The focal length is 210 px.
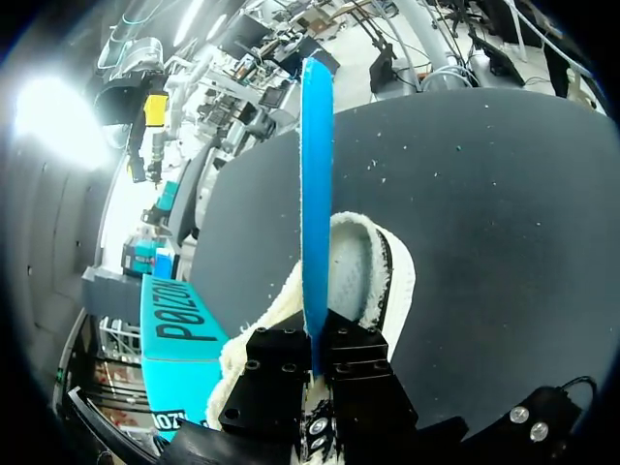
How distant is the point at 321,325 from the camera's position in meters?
0.09

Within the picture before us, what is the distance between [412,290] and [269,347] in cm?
11.1

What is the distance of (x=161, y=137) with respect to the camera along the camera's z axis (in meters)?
0.88

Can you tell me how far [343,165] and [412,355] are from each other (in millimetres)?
198

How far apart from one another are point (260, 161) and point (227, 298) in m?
0.27

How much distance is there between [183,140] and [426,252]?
4.41 m

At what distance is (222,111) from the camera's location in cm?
285.5

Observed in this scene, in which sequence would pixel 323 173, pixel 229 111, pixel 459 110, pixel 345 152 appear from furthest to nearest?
pixel 229 111
pixel 345 152
pixel 459 110
pixel 323 173

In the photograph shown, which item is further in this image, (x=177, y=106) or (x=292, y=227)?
(x=177, y=106)

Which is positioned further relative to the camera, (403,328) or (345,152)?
(345,152)

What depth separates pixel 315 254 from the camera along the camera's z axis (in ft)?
0.24

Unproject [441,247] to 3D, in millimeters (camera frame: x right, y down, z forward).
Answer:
(92, 7, 130)

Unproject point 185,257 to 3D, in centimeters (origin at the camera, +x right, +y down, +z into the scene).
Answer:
(-80.0, 11.9, 107.5)

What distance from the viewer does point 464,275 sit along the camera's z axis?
0.11 m

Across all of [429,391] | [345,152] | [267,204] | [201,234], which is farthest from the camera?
[201,234]

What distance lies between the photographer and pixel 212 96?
2658mm

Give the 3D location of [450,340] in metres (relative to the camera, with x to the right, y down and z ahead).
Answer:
(0.094, 0.072, 0.106)

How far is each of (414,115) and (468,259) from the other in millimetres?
152

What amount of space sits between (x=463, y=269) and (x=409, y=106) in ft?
0.58

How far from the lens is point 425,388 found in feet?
0.34

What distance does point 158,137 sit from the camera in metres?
0.86

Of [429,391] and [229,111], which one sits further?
[229,111]

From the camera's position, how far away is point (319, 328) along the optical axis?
0.09 m
